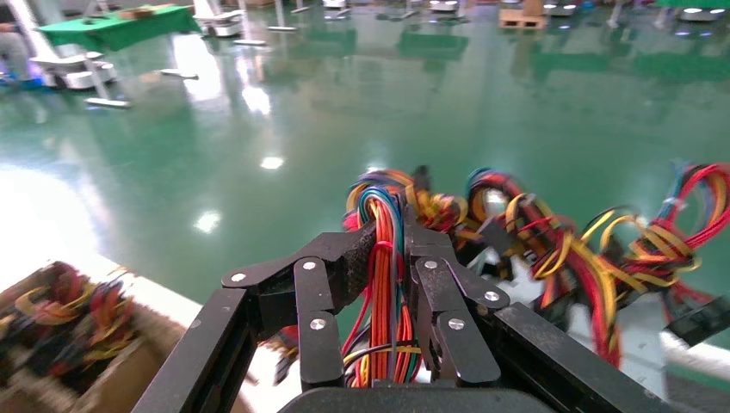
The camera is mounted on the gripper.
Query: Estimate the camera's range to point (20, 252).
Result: 86 centimetres.
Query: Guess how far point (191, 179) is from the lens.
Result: 247 centimetres.
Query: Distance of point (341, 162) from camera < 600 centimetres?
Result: Yes.
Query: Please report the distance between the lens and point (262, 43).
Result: 515 centimetres.
